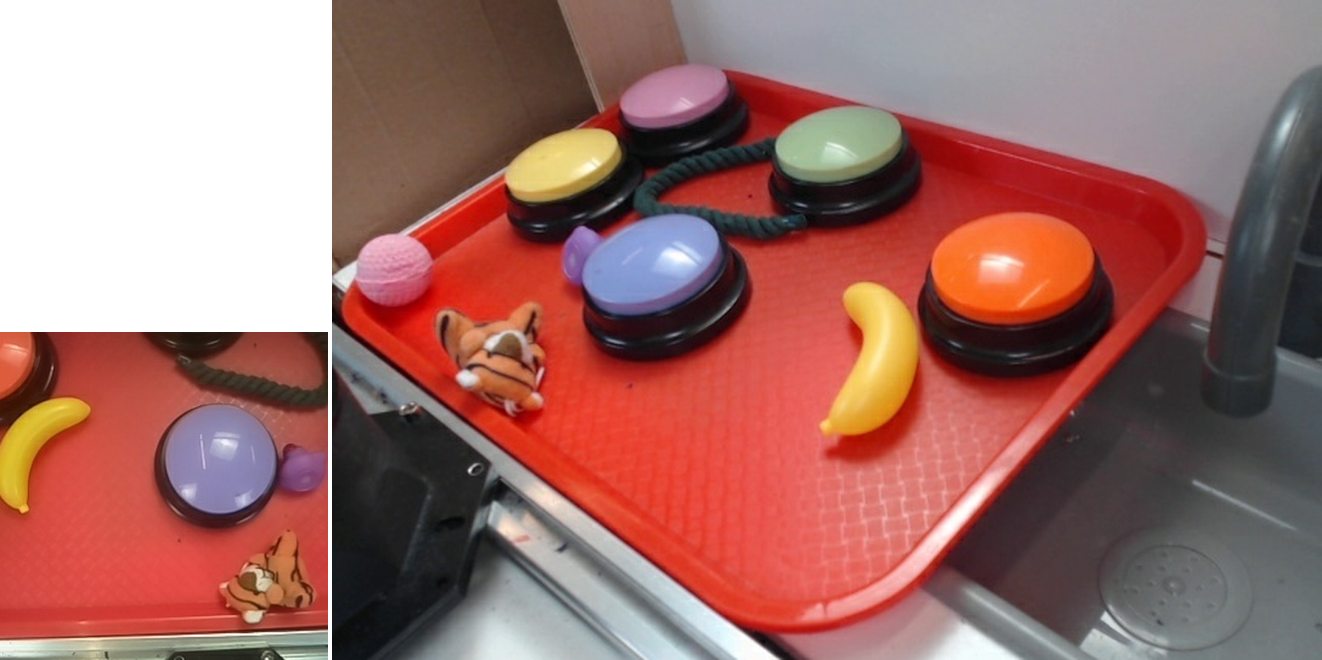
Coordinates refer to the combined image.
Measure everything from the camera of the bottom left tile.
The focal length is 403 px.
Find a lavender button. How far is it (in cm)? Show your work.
Position in the image: (219, 464)
Edge pixels: (154, 466), (278, 466)
Size in the image = 278 - 154 = 124 px
Physical size ≈ 8.0 cm
Distance = focal length × physical size / size in the image = 403 × 8.0 / 124 = 26.0 cm
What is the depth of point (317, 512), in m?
0.287
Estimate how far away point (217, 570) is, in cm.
28.2
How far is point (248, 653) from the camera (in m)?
0.258
